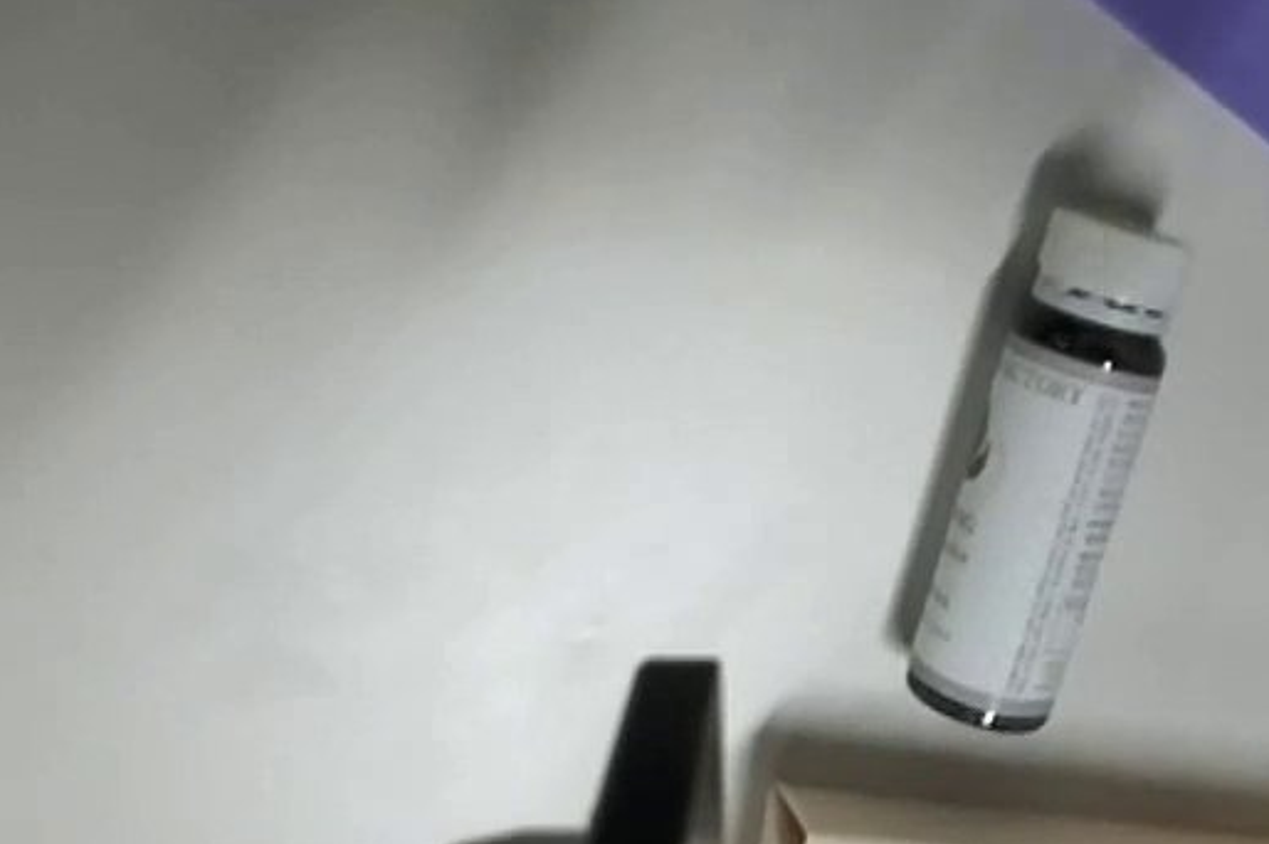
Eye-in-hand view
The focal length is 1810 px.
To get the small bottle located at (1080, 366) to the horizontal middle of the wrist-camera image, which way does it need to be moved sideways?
left
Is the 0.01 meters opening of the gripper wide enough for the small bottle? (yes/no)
no
